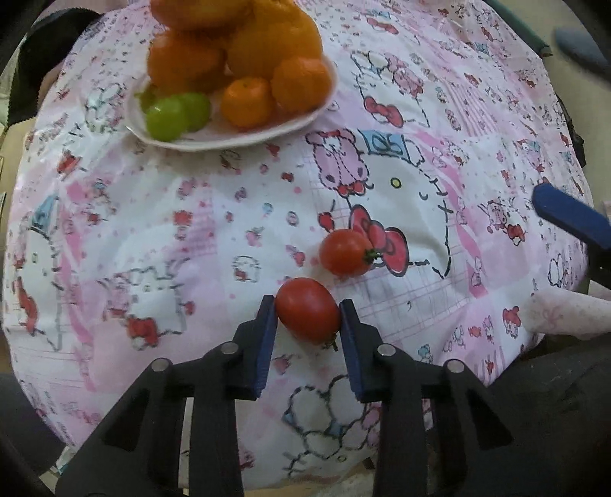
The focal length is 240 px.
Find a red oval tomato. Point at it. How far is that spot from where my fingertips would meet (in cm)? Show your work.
Where the fingertips would meet: pixel (306, 306), depth ~ 13.1 cm
Red oval tomato: pixel (306, 307), depth ~ 10.8 cm
Ahead = object depth - fingertip depth = 10.8 - 13.1 = -2.3 cm
Right of the fingertips ~ 0.0 cm
Down from the fingertips ~ -0.5 cm
Distance = sqrt(ahead**2 + right**2 + down**2) = sqrt((-2.3)**2 + 0.0**2 + (-0.5)**2) = 2.4 cm
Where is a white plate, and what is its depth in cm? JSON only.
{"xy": [219, 133], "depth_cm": 16.2}
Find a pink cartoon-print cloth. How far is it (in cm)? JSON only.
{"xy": [141, 252], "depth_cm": 13.1}
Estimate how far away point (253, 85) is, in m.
0.143
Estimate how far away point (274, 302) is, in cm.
11.4
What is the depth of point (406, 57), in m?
0.224
